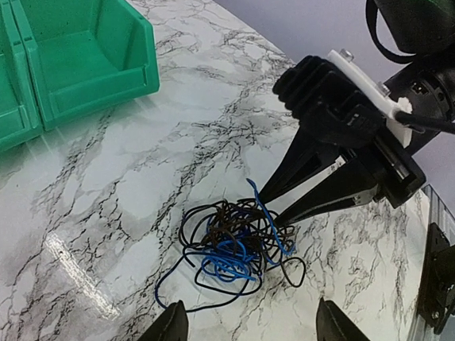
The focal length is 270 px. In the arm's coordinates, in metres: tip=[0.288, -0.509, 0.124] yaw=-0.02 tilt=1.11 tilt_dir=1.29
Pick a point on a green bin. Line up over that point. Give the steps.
Green bin: at (90, 44)
Spot straight below the gripper: (184, 325)
Error right in the image ≈ -0.172 m
Error up in the image ≈ 0.286 m
Image right, in the arm's axes = (cos(yaw), sin(yaw)) = (cos(-0.02), sin(-0.02)) = (1.000, -0.020)
Image up, in the arm's axes = (-sin(yaw), cos(yaw)) = (0.020, 1.000)
Move = error right × image right + error up × image up = -0.172 × (1.000, -0.020) + 0.286 × (0.020, 1.000) = (-0.166, 0.289) m
Goal = tip + move = (0.288, -0.509) + (-0.166, 0.289) = (0.122, -0.220) m
Length of the move = √((-0.166)² + 0.289²) = 0.333 m
Lined up before moving (within 0.02 m)? 0.333 ≥ 0.02, so no
